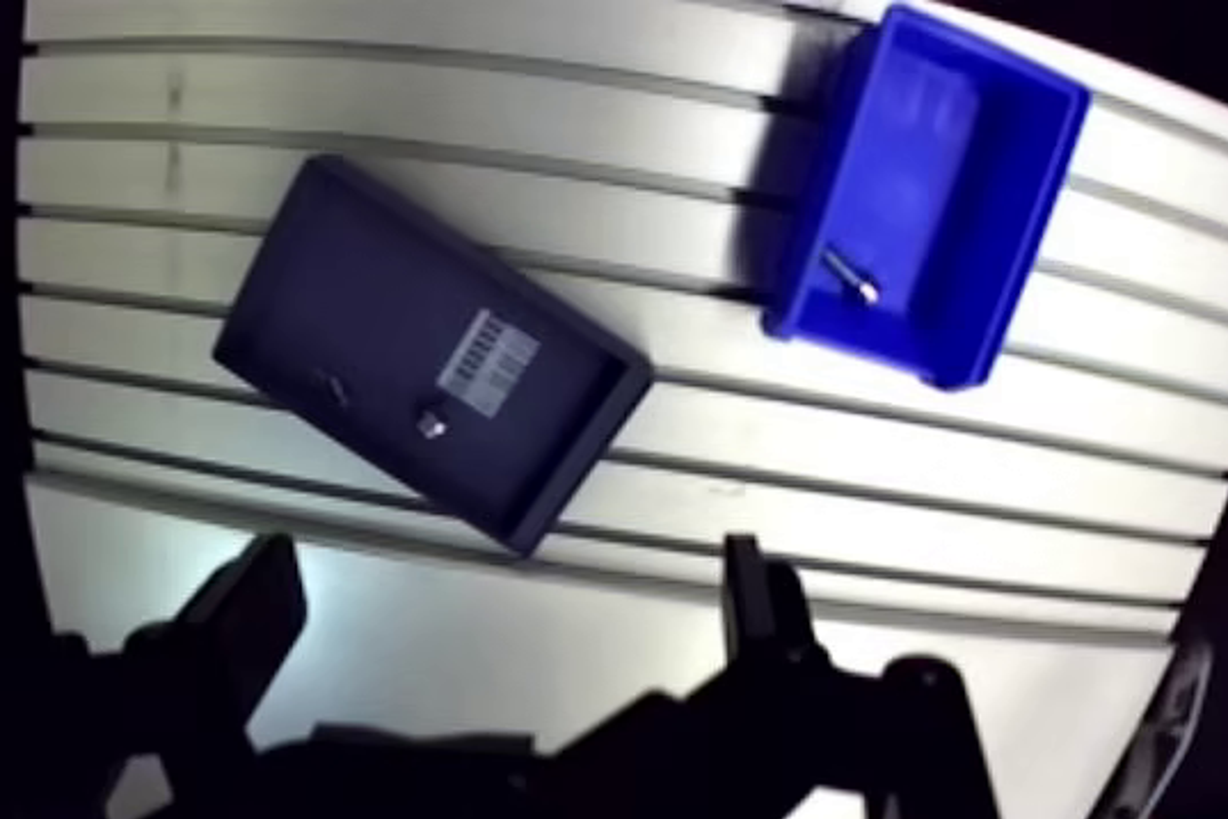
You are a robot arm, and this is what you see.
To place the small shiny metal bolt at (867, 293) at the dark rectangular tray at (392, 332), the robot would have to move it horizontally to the left in the image.
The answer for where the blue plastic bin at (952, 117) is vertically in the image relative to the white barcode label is up.
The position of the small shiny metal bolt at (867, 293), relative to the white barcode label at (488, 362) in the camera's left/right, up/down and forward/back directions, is 8 in to the right, 1 in up and 1 in back.
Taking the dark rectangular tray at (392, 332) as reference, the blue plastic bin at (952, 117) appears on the right side in the photo.
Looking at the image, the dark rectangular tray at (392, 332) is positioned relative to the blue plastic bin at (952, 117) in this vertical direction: down.
